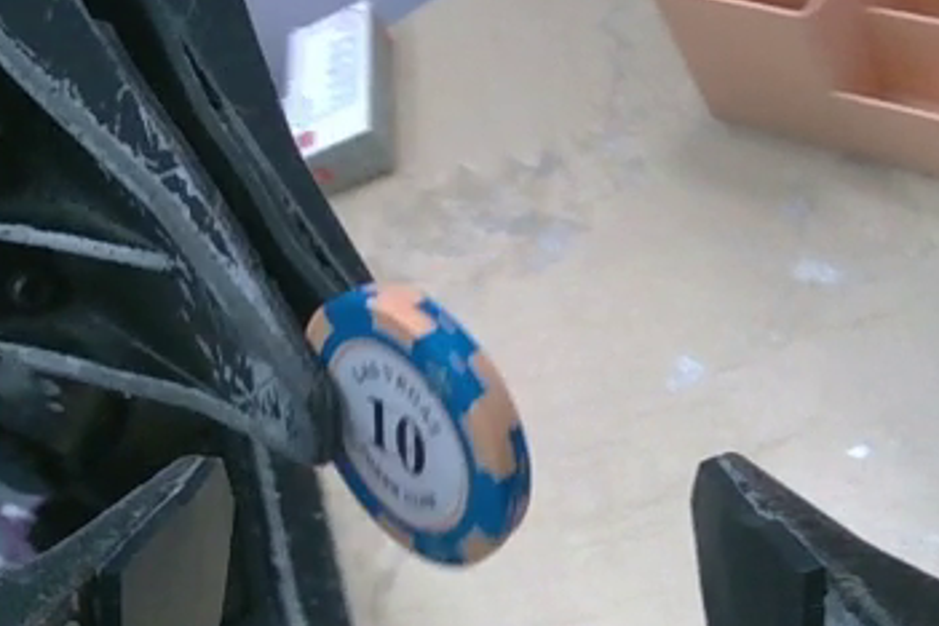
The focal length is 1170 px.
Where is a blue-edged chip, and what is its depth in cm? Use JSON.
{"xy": [432, 461], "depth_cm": 15.0}
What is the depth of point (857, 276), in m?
0.483
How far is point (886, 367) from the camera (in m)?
0.455
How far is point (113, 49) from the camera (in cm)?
16.7
